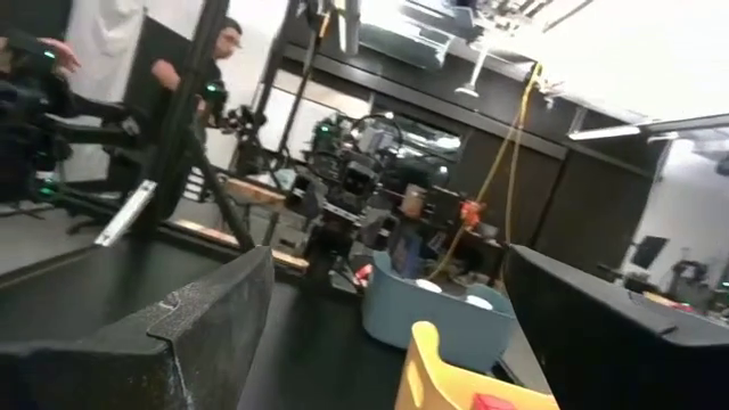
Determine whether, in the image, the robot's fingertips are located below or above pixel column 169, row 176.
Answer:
Below.
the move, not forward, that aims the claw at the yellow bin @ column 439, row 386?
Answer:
Right: 5.3 centimetres / down: 19.1 centimetres.
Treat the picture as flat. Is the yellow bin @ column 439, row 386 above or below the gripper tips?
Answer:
Below.
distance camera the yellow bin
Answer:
Approximately 30.0 centimetres.
